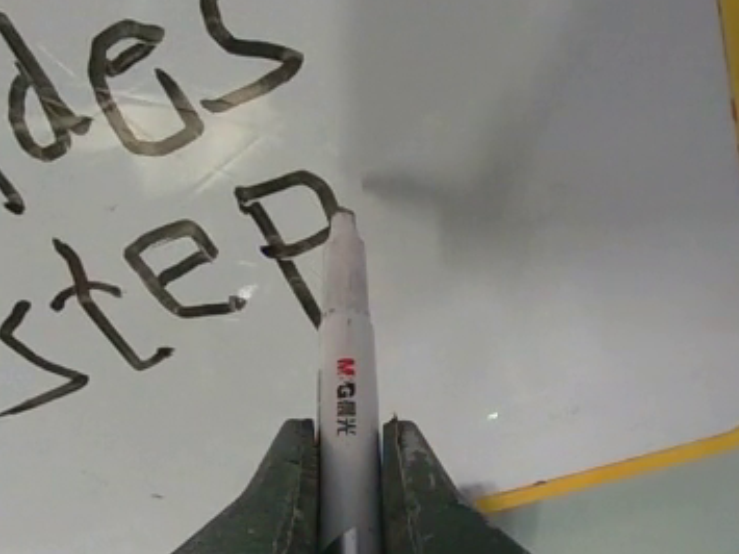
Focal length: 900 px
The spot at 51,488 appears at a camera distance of 23.5 centimetres.
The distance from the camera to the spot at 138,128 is 17.8 centimetres.
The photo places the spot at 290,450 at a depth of 12.1 centimetres.
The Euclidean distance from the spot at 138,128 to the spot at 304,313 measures 5.5 centimetres.
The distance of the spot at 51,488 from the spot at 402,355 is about 10.3 centimetres.
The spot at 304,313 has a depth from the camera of 20.3 centimetres.
